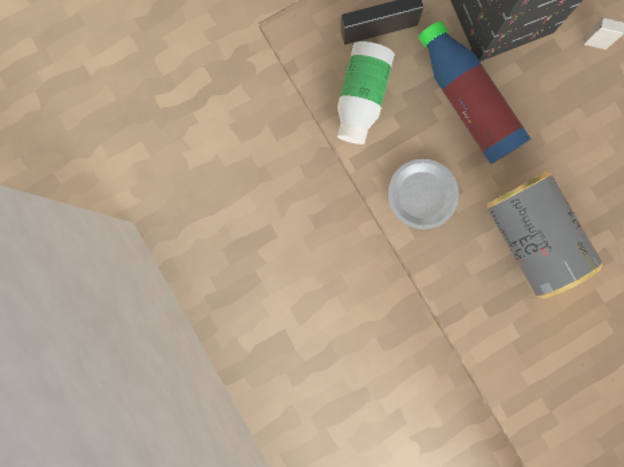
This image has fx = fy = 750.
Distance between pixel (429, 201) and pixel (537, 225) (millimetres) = 123
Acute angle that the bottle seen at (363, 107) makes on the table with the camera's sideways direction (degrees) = 76
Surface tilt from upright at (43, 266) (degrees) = 0
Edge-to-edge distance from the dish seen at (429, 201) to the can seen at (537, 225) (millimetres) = 31
